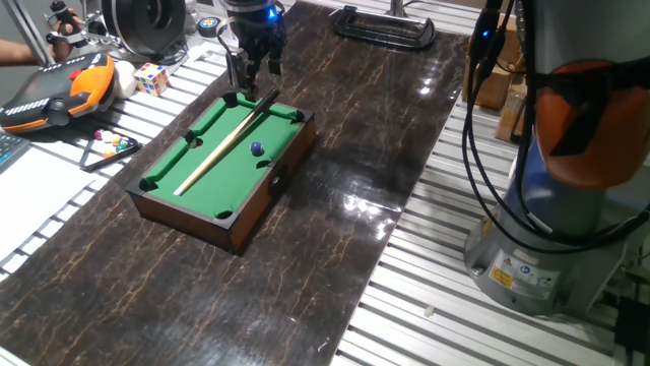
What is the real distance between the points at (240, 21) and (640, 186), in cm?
56.8
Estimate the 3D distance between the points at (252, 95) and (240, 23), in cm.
12.4
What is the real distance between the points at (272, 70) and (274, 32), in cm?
7.2
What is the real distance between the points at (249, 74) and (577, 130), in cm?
49.3
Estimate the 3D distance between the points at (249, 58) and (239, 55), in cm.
4.7
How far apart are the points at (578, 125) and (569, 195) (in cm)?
8.8
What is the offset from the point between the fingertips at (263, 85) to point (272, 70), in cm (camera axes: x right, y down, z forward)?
1.4, -3.3, 2.4
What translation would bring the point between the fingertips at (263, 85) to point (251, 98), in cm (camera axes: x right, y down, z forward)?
-1.6, 2.9, -3.8
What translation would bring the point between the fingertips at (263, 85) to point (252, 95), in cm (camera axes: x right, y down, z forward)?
-1.3, 2.4, -4.2
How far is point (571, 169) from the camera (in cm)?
50.2
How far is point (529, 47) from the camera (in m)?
0.510
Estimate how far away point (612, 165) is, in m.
0.481
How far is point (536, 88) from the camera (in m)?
0.506
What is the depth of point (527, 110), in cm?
53.3
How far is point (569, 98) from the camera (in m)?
0.477
